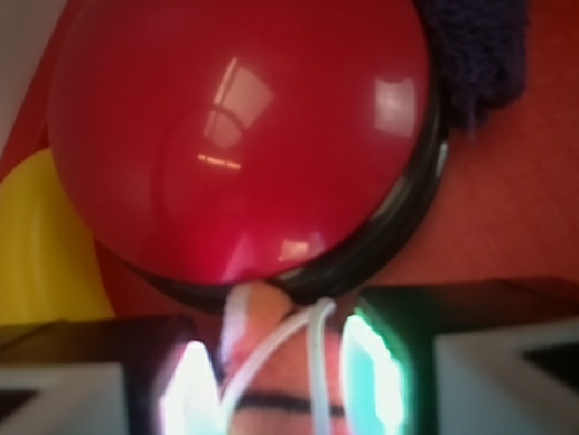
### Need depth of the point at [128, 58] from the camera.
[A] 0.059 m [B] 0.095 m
A

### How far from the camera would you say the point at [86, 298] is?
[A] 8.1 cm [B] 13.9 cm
A

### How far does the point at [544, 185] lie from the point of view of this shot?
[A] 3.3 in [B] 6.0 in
A

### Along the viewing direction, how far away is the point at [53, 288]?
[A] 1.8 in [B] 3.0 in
B

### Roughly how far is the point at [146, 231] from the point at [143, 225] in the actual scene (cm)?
0.1 cm.

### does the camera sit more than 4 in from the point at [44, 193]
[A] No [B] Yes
A

